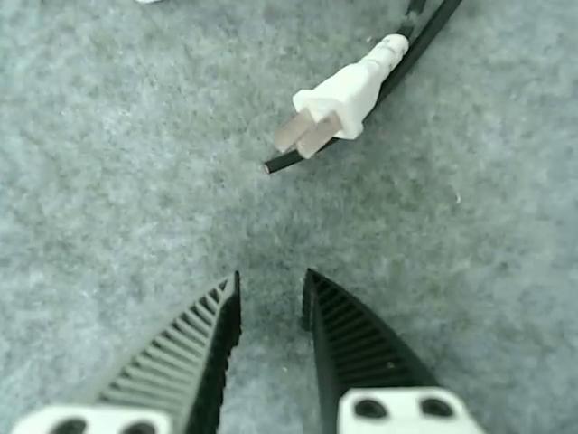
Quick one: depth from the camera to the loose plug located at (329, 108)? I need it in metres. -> 0.106 m
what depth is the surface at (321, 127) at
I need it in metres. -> 0.105 m
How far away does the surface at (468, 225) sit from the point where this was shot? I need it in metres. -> 0.122 m
